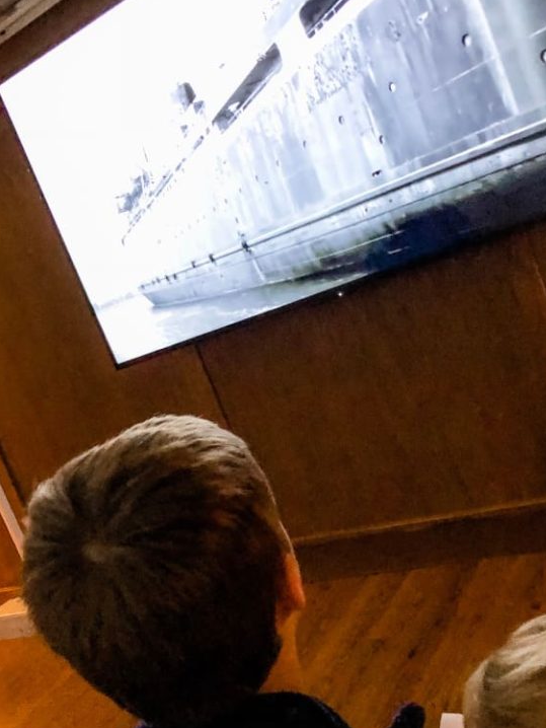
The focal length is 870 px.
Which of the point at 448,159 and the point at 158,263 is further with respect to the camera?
the point at 158,263

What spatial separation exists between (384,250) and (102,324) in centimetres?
111

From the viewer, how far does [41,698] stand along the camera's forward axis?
289 cm

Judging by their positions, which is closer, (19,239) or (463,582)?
(463,582)

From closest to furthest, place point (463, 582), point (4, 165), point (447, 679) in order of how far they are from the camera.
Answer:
1. point (447, 679)
2. point (463, 582)
3. point (4, 165)

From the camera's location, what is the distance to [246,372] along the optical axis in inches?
113

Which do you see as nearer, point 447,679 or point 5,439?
point 447,679

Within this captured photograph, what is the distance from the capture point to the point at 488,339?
239cm

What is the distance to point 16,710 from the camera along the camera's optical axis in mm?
2870

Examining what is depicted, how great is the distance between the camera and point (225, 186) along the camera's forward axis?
2562 millimetres

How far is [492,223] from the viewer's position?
2.21 meters

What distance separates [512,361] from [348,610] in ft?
2.99

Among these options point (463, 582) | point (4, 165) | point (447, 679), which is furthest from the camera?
point (4, 165)

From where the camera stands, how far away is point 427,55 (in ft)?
7.00

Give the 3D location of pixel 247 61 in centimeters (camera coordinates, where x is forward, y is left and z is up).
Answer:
(239, 7, 82)

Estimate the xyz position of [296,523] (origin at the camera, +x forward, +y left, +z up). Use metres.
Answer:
(2.94, -0.08, -0.54)

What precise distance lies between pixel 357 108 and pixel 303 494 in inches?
49.7

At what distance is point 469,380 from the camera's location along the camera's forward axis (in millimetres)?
2457

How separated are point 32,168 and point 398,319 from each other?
1343mm

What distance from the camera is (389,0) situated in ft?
7.05

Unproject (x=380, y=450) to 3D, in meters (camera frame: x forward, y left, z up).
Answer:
(2.68, -0.33, -0.27)

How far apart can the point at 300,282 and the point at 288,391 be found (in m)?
0.41

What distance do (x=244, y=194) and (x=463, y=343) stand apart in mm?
760
